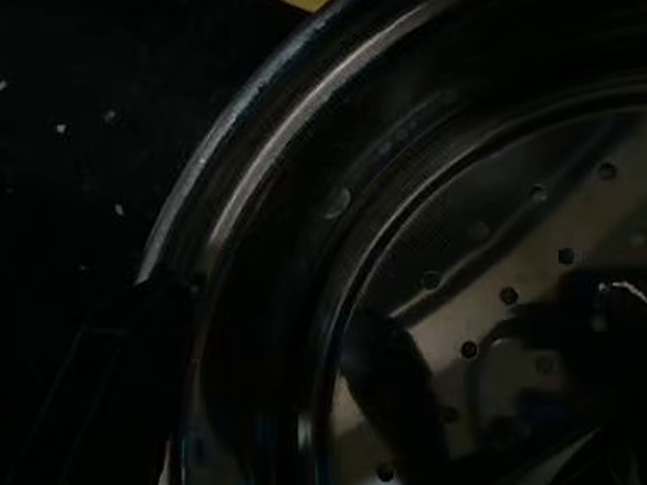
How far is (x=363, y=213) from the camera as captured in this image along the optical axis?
145 millimetres

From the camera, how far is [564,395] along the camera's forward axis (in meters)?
0.124

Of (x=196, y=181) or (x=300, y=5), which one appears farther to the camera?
(x=300, y=5)

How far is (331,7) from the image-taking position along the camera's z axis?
0.388ft

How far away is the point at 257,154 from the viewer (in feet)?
0.408

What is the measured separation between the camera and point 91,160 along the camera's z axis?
0.682ft

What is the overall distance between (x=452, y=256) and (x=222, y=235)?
47 mm

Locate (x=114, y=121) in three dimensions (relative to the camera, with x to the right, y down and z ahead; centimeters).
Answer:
(-6.2, -3.6, 20.5)

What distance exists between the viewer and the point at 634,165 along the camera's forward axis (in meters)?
0.130

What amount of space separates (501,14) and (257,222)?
58 millimetres

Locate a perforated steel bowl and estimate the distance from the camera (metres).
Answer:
[562,242], 0.133 metres

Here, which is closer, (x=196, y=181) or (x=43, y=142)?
(x=196, y=181)

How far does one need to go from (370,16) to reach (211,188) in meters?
0.041

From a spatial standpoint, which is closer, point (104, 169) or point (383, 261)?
point (383, 261)

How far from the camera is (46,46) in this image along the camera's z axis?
21.4 cm

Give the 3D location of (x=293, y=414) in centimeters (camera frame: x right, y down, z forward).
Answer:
(-0.6, 3.6, 14.8)

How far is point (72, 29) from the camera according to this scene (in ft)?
0.691

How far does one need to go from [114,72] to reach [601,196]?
14.3 centimetres
